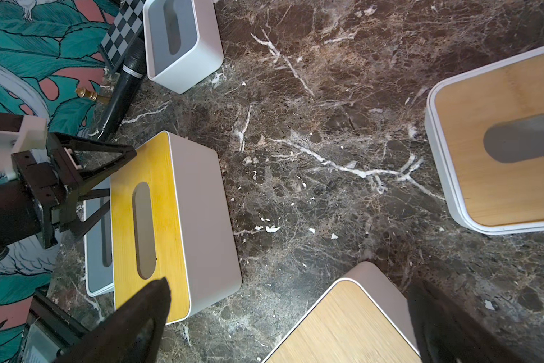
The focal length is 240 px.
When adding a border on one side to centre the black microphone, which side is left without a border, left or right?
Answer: right
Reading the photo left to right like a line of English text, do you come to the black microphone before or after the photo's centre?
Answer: before
